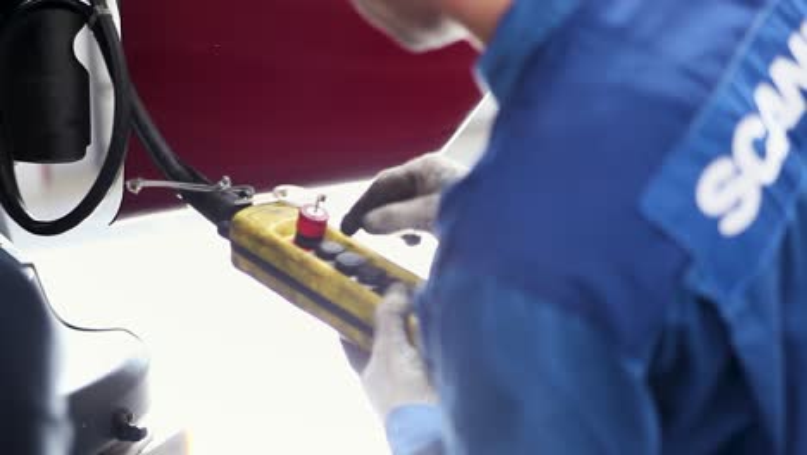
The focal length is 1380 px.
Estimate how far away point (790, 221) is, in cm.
98.0
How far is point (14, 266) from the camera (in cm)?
136.6
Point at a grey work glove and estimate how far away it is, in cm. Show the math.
Location: (395, 359)
Edge pixels: (385, 419), (392, 286)
Size in pixels = sqrt((392 - 385)^2 + (419 - 286)^2) = 133 px
Actual size: about 12.5 cm
Depth = focal length * actual size / size in pixels = 1380 * 12.5 / 133 = 129.7 cm
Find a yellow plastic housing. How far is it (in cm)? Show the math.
Location: (309, 271)
Edge pixels: (233, 223), (412, 333)
Size in pixels = sqrt((412 - 233)^2 + (333 - 223)^2) = 210 px
Actual size: about 21.8 cm
Depth = focal length * actual size / size in pixels = 1380 * 21.8 / 210 = 143.3 cm
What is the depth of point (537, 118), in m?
0.963
